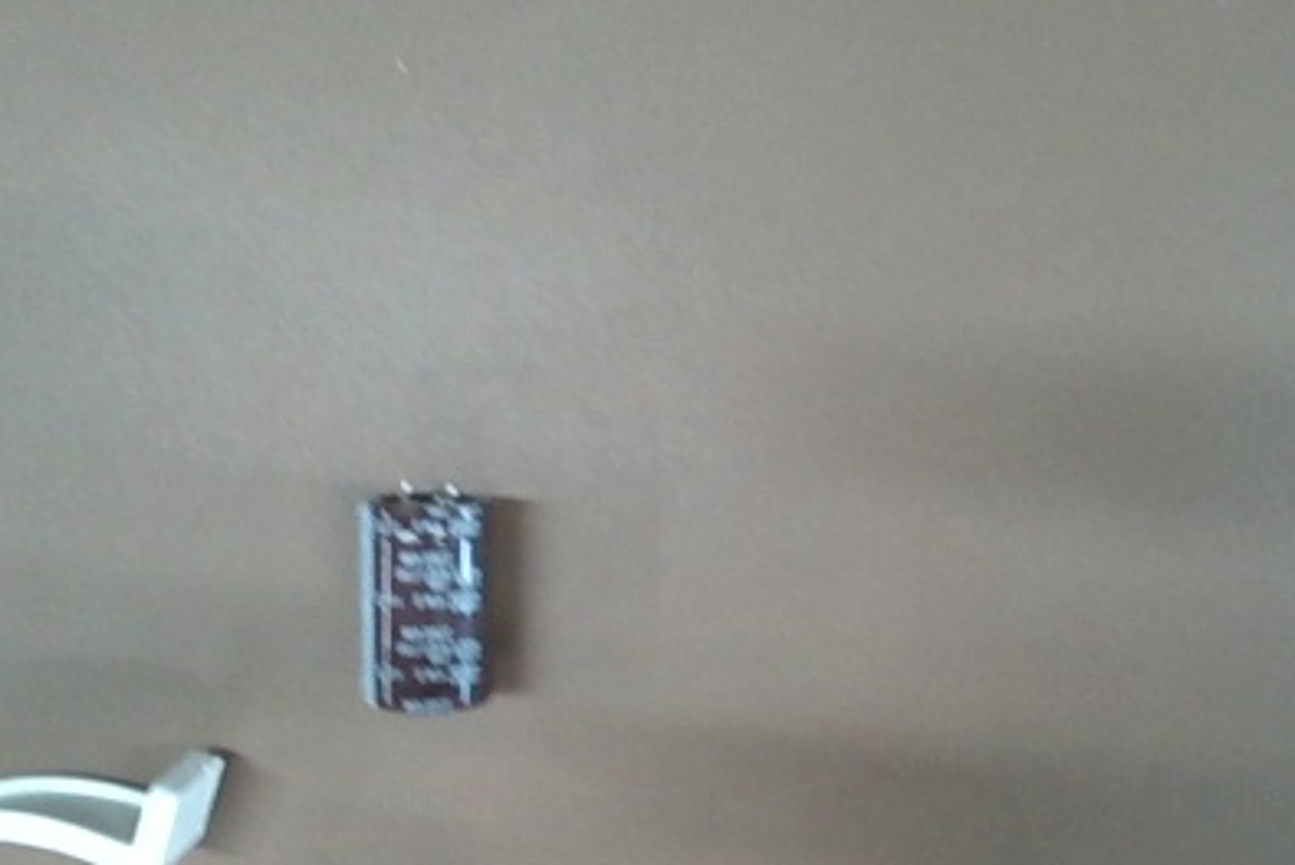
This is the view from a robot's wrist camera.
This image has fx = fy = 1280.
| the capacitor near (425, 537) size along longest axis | 5 centimeters |
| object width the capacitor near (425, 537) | 3 centimeters |
